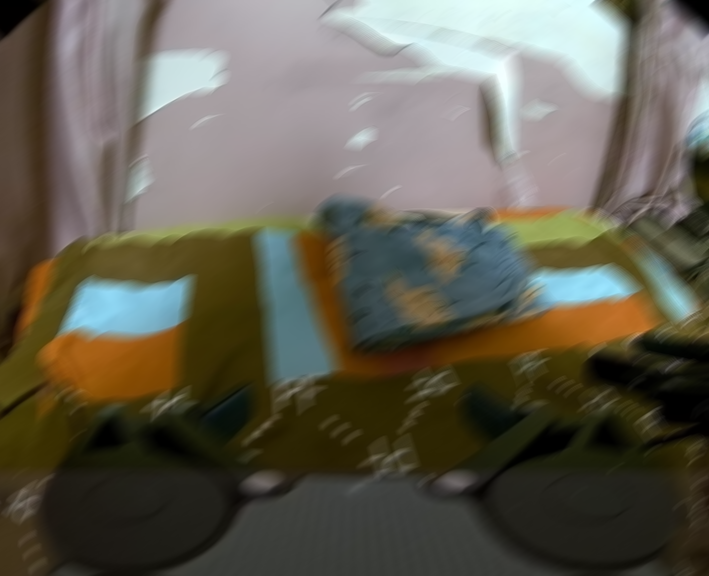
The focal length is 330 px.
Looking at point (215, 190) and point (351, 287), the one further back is point (215, 190).
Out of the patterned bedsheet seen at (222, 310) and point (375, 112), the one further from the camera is point (375, 112).
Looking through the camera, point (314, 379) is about 23 cm away.
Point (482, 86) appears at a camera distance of 42 cm.
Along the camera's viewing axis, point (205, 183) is 41 cm out.
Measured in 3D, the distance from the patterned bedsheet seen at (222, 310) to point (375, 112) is 35 cm.
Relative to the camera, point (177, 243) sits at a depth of 32 cm.
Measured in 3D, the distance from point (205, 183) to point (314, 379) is 34 cm.
